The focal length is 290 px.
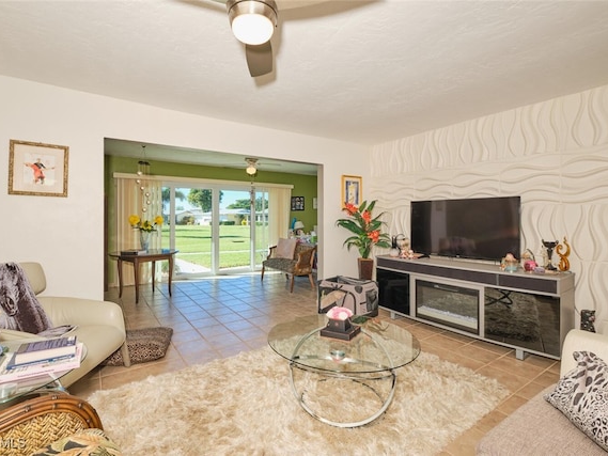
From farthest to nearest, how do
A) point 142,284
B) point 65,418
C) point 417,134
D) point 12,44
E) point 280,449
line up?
point 142,284 > point 417,134 > point 12,44 > point 280,449 > point 65,418

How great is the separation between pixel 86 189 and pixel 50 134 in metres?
0.56

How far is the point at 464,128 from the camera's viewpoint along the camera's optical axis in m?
3.75

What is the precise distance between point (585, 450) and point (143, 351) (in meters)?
2.90

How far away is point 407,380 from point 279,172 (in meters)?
6.07

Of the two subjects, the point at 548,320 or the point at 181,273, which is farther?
the point at 181,273

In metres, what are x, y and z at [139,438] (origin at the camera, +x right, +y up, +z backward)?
(-0.93, -1.19, -1.63)

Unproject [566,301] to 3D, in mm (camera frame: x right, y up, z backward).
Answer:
(2351, -661, -2727)

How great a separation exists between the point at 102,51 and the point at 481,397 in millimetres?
3667

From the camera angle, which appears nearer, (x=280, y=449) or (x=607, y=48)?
(x=280, y=449)

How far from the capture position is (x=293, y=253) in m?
5.88

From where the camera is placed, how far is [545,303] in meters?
2.68

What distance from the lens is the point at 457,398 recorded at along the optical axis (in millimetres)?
2095

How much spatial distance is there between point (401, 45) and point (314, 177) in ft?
20.3

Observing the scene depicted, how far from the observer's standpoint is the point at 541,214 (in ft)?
10.3

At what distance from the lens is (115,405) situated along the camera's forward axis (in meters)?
1.91

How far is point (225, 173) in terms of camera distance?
22.3 feet

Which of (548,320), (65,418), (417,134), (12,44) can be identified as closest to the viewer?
(65,418)

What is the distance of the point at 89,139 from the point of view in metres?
2.81

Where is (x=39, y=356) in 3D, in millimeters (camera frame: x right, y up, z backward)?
(-1390, -671, -1490)

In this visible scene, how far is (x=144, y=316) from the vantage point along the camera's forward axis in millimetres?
3799

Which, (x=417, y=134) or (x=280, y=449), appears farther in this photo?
(x=417, y=134)

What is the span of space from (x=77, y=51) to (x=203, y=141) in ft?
4.86
